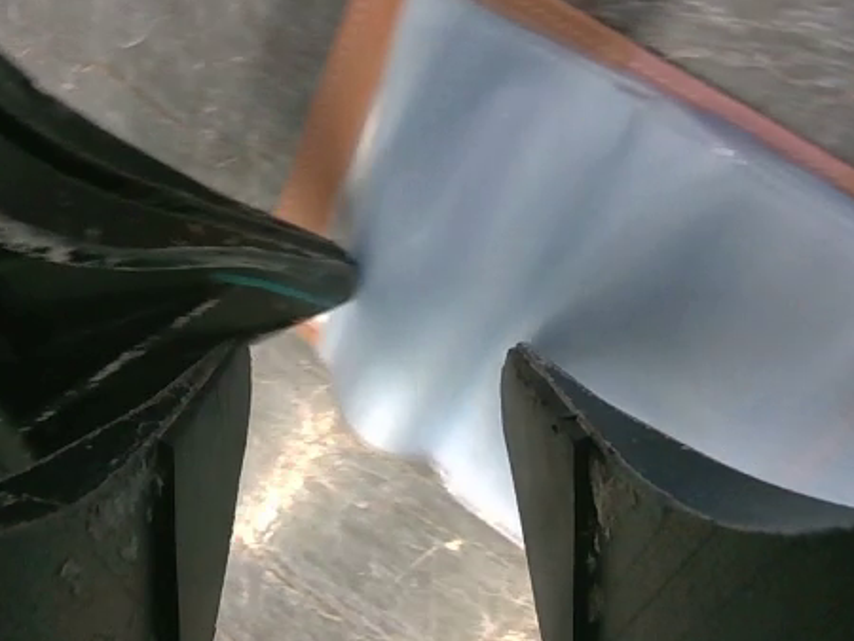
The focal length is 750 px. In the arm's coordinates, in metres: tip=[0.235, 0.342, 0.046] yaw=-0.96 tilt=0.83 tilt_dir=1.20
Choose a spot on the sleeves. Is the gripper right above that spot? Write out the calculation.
Sleeves: pixel (634, 289)
Where the gripper would land: (444, 319)
Error right in the picture ≈ 0.043 m
Error up in the picture ≈ 0.013 m
Picture right, in the arm's axes = (cos(yaw), sin(yaw)) = (cos(-0.96), sin(-0.96)) = (0.574, -0.819)
Picture up, in the arm's axes = (-sin(yaw), cos(yaw)) = (0.819, 0.574)
Move = error right × picture right + error up × picture up = 0.043 × (0.574, -0.819) + 0.013 × (0.819, 0.574) = (0.035, -0.028) m
New position = tip + move = (0.235, 0.342) + (0.035, -0.028) = (0.270, 0.314) m
Distance to move = √(0.035² + (-0.028)²) = 0.045 m
Lined up (within 0.02 m)? 0.045 ≥ 0.02, so no
